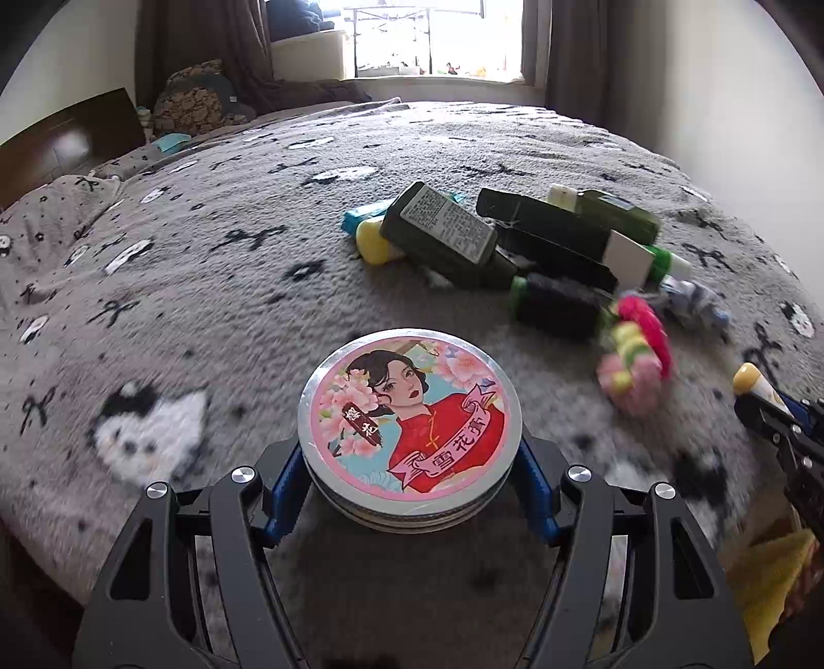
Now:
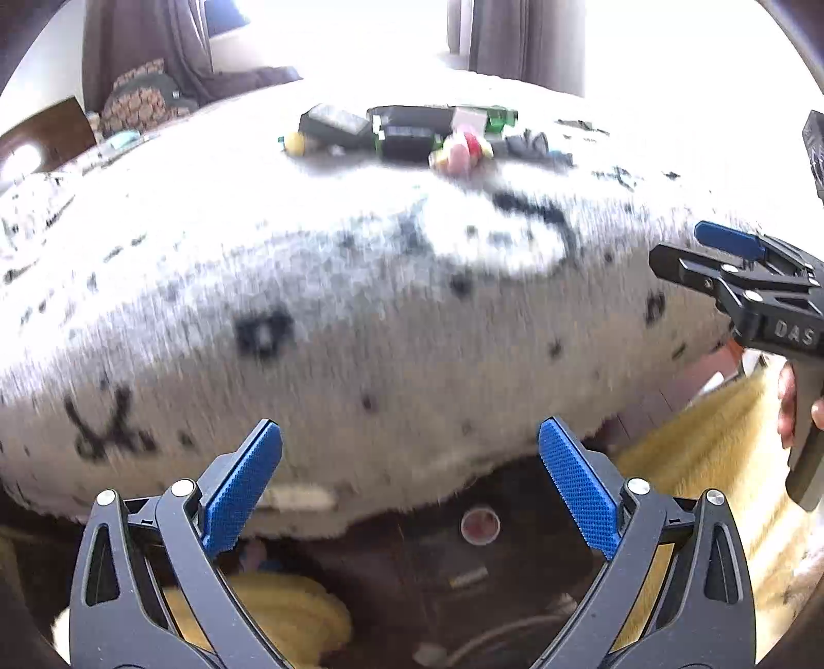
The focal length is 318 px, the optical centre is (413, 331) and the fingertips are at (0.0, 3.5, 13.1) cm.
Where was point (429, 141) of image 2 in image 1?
[590, 312]
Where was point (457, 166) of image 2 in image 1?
[645, 403]
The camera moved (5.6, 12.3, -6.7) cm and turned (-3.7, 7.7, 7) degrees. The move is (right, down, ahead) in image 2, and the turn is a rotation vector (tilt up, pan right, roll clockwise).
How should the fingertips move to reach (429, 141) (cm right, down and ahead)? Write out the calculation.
Same point in image 1: (590, 312)
Lens distortion: too large to triangulate
Estimated depth ≈ 21.9 cm
Right of the camera ≈ 1.3 cm
Down from the camera ≈ -15.0 cm
From the fingertips = (right, down, depth) - fingertips = (1.3, -15.0, 21.9) - (0.0, 3.5, 13.1) = (1.3, -18.5, 8.8) cm
Would the fingertips close on that exact spot? no
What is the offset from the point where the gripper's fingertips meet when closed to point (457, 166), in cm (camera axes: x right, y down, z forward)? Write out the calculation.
Same point in image 1: (645, 403)
Lens distortion: too large to triangulate
Estimated depth ≈ 19.3 cm
Right of the camera ≈ 3.0 cm
Down from the camera ≈ -11.1 cm
From the fingertips = (right, down, depth) - fingertips = (3.0, -11.1, 19.3) - (0.0, 3.5, 13.1) = (3.0, -14.6, 6.2) cm
Would the fingertips close on that exact spot? no
